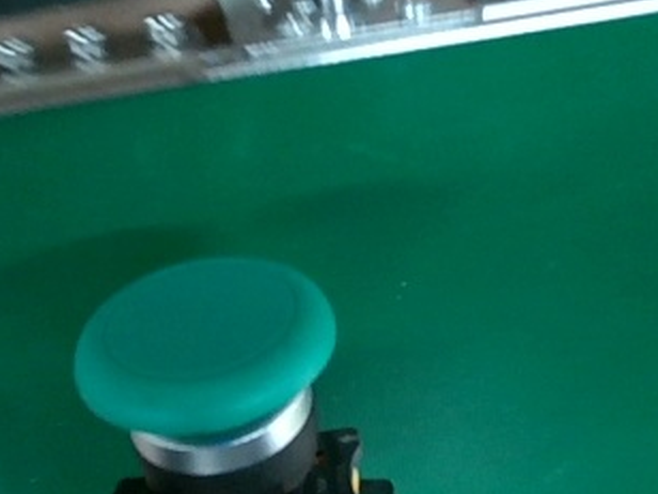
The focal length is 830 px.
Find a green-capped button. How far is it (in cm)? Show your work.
Position in the image: (204, 347)
Edges: (77, 348), (332, 348)
Size in pixels = 332 − 77 = 255 px
Physical size ≈ 3.8 cm
Distance from the camera = focal length × physical size / size in pixels = 830 × 3.8 / 255 = 12.4 cm
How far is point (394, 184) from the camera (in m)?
0.17
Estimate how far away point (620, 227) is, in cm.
18.4
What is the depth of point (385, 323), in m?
0.18
